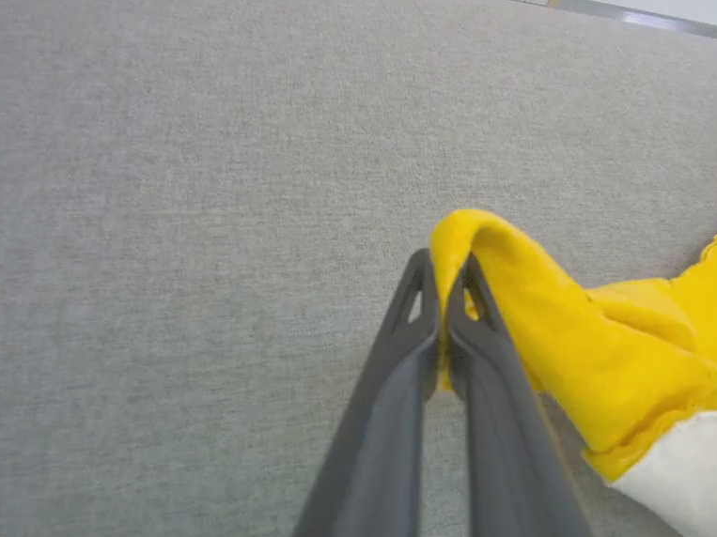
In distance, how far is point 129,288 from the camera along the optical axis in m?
0.175

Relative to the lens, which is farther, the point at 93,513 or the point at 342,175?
the point at 342,175

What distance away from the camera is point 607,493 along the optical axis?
15.9cm

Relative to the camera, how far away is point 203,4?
0.269 metres

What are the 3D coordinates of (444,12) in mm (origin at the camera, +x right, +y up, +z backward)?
(61, 185, -310)

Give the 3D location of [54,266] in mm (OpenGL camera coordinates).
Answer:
(-107, 1, -176)

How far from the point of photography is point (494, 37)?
29.9 cm

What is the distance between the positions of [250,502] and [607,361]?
0.115 metres

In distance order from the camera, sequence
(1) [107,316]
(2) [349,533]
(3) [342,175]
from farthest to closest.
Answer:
(3) [342,175] → (1) [107,316] → (2) [349,533]

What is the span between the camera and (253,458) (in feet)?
0.507

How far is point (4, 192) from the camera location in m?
0.188

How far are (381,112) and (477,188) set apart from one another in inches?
2.59

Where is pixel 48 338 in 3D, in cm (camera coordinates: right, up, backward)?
(-10.0, -2.2, -16.4)

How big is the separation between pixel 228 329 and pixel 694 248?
22.8 cm

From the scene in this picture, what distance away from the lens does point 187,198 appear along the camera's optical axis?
0.195 m

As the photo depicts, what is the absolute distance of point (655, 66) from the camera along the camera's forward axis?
319 mm

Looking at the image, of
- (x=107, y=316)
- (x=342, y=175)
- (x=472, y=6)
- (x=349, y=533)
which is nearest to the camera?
(x=349, y=533)

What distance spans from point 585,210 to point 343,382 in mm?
148

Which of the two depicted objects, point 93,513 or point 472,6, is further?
point 472,6

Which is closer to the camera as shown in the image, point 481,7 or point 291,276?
point 291,276

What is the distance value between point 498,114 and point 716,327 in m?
0.155

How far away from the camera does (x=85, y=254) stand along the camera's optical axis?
7.06 inches
